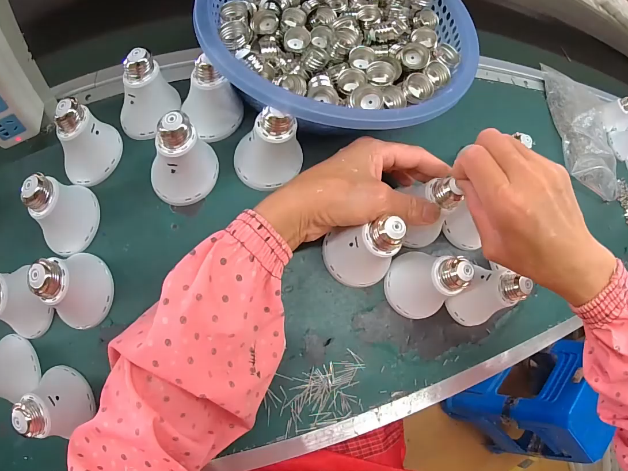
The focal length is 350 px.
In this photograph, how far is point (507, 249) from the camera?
0.22 metres

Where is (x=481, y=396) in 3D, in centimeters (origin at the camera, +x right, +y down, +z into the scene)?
(49.0, 48.5, 89.6)

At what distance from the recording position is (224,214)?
320 millimetres

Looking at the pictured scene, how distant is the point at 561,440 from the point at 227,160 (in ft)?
3.39

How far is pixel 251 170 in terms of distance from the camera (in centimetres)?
31.2

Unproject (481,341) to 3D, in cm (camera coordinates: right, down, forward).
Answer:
(17.7, 11.3, 33.5)

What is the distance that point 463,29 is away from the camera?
0.31 m

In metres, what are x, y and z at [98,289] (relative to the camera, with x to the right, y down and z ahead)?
(-0.193, 0.039, 0.266)

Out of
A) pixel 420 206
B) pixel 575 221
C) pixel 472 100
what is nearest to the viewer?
pixel 575 221

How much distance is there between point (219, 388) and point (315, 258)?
0.501 ft

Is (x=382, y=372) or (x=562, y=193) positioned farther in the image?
(x=382, y=372)

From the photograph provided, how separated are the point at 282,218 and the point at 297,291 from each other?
8.9 centimetres

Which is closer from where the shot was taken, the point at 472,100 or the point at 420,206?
the point at 420,206

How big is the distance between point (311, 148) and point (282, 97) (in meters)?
0.09

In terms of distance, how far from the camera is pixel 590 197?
434 mm

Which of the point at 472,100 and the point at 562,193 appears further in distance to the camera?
the point at 472,100

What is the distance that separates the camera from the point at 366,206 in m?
0.26

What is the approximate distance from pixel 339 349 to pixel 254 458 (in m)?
0.13

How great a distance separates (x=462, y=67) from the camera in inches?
11.77

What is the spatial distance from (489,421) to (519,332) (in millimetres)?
769

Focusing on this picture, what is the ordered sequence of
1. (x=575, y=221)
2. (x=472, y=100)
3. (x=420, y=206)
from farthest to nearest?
(x=472, y=100), (x=420, y=206), (x=575, y=221)

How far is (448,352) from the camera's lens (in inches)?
12.74

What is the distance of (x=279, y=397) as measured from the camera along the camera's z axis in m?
0.28
